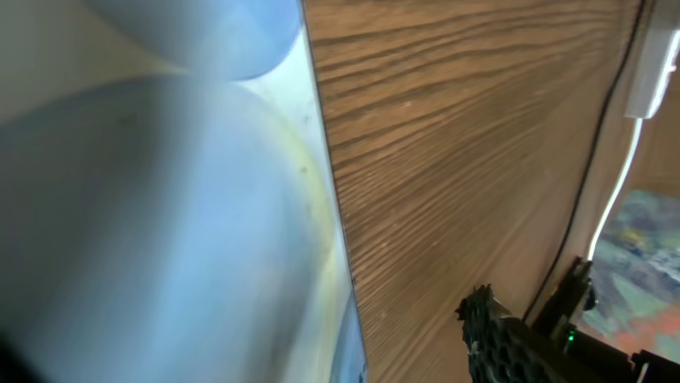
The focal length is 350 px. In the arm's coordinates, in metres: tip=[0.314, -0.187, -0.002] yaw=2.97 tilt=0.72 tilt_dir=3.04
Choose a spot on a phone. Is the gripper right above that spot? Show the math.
Phone: pixel (175, 278)
Where the gripper would land: (310, 291)
Gap right in the picture ≈ -0.035 m
Gap up in the picture ≈ 0.022 m
Picture right, in the arm's axes = (cos(yaw), sin(yaw)) = (cos(2.97), sin(2.97)) = (-0.985, 0.171)
Picture up, in the arm's axes = (-sin(yaw), cos(yaw)) = (-0.171, -0.985)
Move = gap right × picture right + gap up × picture up = -0.035 × (-0.985, 0.171) + 0.022 × (-0.171, -0.985) = (0.031, -0.028) m
Target = tip + move = (0.314, -0.187) + (0.031, -0.028) = (0.345, -0.215) m
Length of the move = √(0.031² + (-0.028)²) = 0.042 m
Lined up (within 0.02 m)? 0.042 ≥ 0.02, so no
